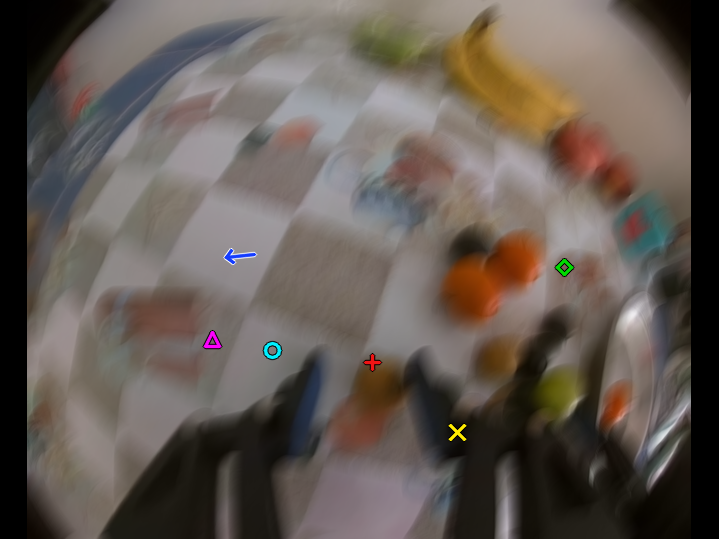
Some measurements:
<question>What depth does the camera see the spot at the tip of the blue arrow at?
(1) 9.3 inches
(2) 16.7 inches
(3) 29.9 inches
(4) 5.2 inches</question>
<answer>4</answer>
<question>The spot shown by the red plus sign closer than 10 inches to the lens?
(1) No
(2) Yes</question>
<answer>2</answer>
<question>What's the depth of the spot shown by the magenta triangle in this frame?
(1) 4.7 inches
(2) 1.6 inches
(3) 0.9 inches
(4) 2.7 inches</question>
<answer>1</answer>
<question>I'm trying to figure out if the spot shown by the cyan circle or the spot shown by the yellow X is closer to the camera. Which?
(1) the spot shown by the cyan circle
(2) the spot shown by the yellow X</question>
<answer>2</answer>
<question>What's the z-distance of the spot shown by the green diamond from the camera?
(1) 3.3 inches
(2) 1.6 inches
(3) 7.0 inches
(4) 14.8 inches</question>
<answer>3</answer>
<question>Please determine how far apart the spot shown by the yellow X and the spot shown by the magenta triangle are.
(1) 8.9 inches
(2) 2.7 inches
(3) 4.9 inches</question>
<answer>3</answer>
